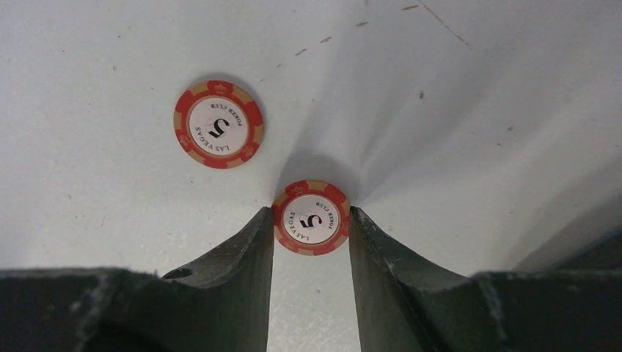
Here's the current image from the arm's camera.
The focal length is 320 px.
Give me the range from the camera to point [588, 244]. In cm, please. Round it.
16

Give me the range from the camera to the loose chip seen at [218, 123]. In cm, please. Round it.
14

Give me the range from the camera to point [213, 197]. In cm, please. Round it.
16

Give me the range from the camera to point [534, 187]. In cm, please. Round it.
15

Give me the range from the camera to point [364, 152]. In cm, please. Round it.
15

